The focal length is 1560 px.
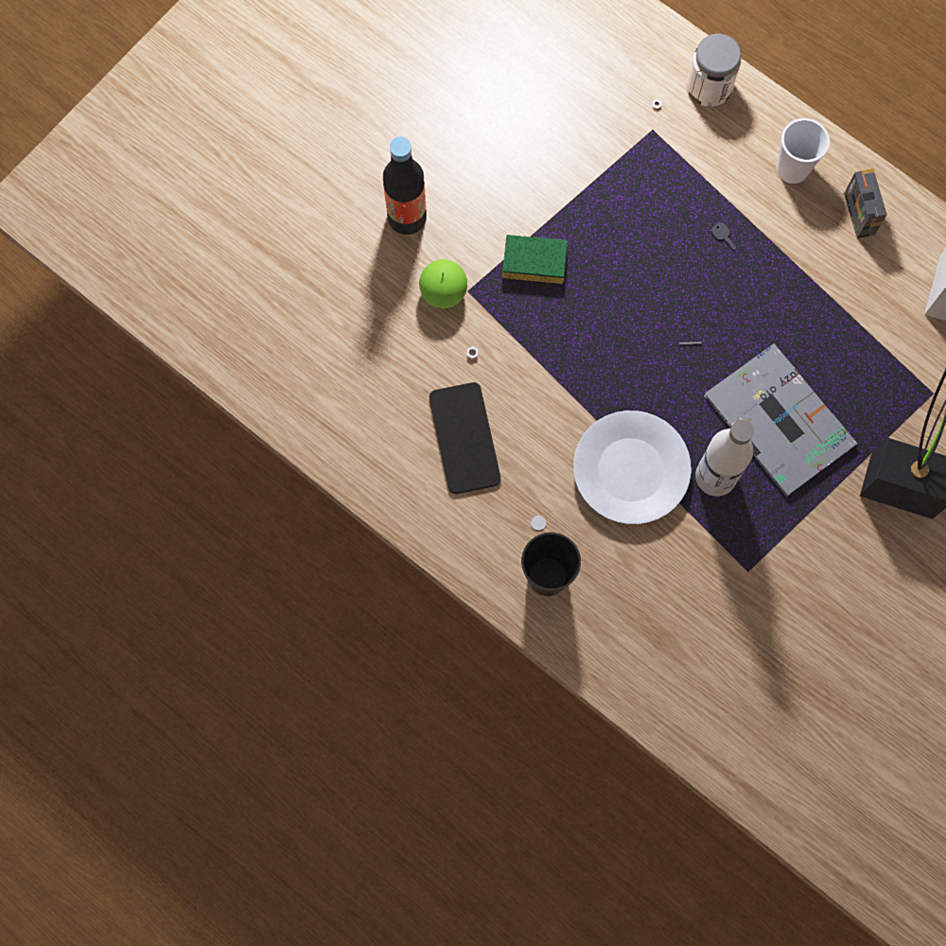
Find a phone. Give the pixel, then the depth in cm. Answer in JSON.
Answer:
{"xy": [464, 438], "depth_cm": 227.9}

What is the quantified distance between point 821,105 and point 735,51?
824 millimetres

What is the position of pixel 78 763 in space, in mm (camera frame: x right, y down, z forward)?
(-696, 514, 2762)

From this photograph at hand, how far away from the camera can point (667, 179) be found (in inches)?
94.32

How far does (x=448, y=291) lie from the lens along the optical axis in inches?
89.95

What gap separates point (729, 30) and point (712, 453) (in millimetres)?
1343

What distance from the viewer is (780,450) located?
2.270 metres

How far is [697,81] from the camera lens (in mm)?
2372

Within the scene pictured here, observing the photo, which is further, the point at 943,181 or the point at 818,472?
the point at 943,181

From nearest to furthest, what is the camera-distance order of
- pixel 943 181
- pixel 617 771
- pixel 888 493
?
pixel 888 493, pixel 617 771, pixel 943 181

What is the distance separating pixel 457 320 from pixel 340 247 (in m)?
0.213

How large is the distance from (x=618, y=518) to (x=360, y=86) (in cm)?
79.6

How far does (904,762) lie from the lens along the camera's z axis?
216.5cm

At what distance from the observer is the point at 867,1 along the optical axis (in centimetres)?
316.0

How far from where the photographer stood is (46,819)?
273.6 cm

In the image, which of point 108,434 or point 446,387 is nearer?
point 446,387

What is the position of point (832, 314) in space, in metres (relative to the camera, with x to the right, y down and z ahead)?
(0.537, -0.237, 2.338)

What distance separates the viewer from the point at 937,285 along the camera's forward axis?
2308 millimetres
